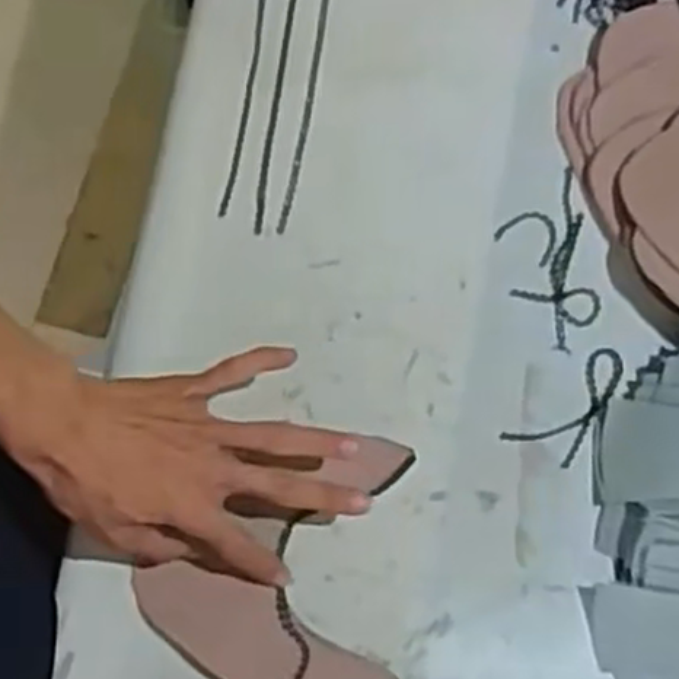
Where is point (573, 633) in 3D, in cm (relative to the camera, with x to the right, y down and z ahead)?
(13.6, 17.1, 63.5)

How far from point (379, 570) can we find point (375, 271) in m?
0.186

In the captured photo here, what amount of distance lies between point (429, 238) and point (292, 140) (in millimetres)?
110

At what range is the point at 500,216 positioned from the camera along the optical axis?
0.694 meters

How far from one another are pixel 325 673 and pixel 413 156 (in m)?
0.329

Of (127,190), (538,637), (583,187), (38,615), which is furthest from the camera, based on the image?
(127,190)

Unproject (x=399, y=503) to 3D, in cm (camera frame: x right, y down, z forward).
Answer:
(3.6, 9.8, 64.6)

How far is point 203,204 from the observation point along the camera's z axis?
0.676 meters

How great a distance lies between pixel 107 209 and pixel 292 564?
949mm

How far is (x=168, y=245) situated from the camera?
2.172 feet

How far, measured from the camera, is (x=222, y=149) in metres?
0.687

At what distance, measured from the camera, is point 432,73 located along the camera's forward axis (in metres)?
0.722

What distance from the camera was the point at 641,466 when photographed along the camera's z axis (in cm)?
64.8

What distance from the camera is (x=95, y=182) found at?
149.4 centimetres

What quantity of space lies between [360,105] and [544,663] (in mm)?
369

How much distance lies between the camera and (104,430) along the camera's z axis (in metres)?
0.544

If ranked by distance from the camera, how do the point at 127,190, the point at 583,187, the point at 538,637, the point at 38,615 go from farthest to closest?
the point at 127,190 → the point at 583,187 → the point at 538,637 → the point at 38,615

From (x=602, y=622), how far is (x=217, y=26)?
1.453 feet

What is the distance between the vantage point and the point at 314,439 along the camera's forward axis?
0.593 meters

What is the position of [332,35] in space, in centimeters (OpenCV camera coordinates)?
(-0.5, -20.6, 72.6)

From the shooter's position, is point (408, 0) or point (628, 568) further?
point (408, 0)

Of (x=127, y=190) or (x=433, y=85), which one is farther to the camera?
(x=127, y=190)
